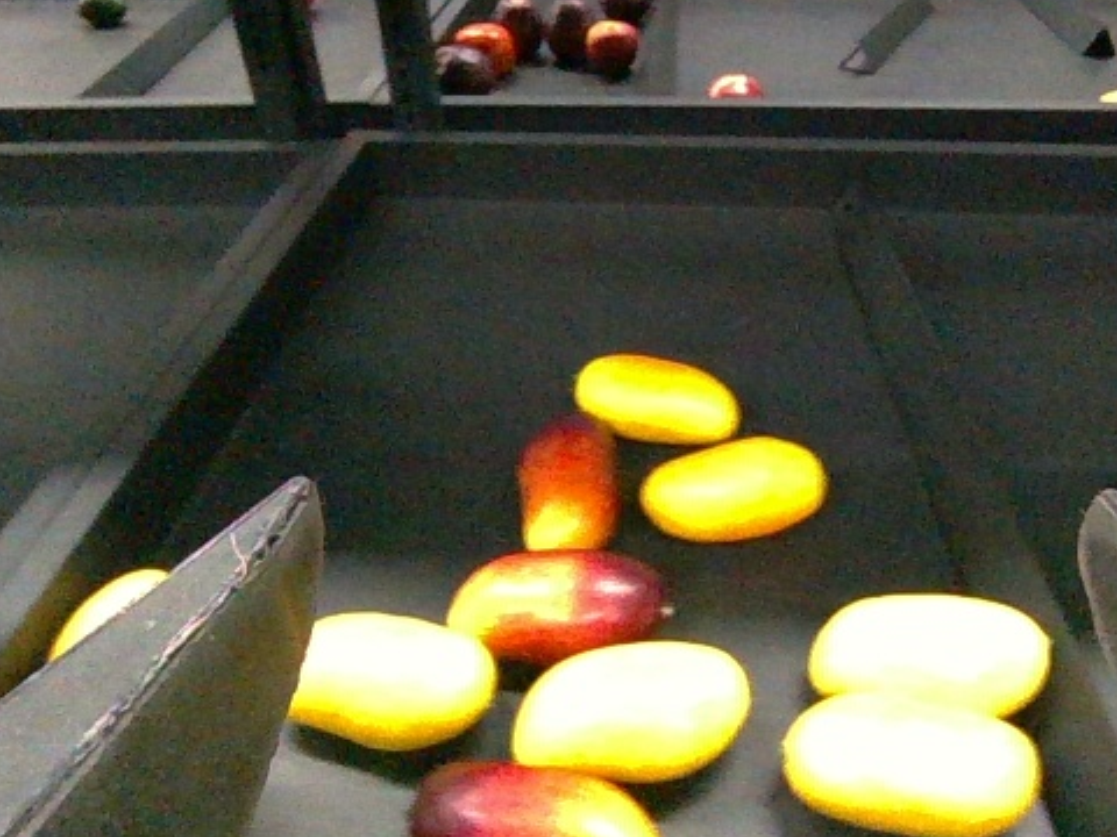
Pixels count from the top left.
Would you mind estimating how wide the mango at <745, 487> is? Reply in plain English.

6.2 cm or so.

how long is the mango at <745, 487> actually, not in the image
Reply in plain English.

11.6 cm.

For this image, determine the depth of the mango at <745, 487>. Reply in plain English.

Approximately 58.1 cm.

Camera-to-yellow fruit at <641, 712> range? Reply in plain English.

43.2 cm.

